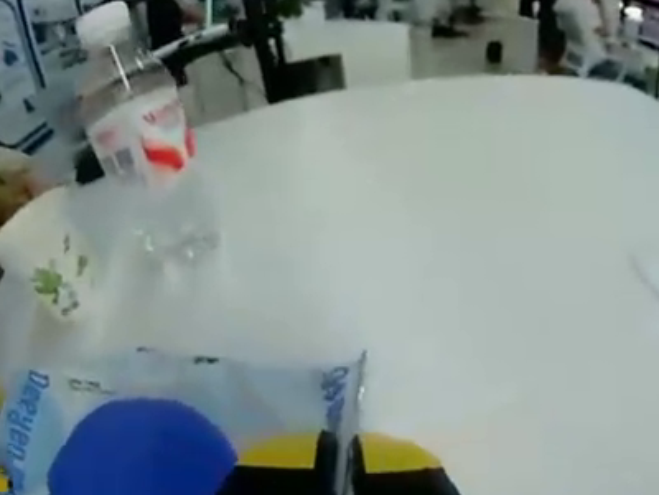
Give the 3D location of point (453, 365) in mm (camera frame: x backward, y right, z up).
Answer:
(-140, 55, -51)

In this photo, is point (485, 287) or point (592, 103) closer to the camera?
point (485, 287)

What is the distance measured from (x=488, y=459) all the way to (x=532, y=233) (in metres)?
0.148

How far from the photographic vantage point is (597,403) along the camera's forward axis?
4.25 inches

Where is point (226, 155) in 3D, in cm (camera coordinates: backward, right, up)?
(-37.0, -11.4, 10.3)

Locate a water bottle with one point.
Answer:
(137, 139)

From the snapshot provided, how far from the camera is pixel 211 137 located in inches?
17.18

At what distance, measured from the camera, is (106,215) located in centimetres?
32.3

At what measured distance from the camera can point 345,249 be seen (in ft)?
0.695

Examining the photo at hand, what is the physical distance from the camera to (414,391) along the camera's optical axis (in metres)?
0.134

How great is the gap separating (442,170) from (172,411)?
25.4cm

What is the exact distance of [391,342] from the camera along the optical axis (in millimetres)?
156

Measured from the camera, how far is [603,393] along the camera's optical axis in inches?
4.33

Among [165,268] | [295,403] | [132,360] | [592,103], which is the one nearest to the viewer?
[295,403]

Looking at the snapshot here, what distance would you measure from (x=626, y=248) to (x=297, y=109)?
16.76 inches

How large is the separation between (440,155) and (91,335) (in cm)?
30.9

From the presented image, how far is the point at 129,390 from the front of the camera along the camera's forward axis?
0.489 feet

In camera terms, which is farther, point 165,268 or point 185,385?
point 165,268
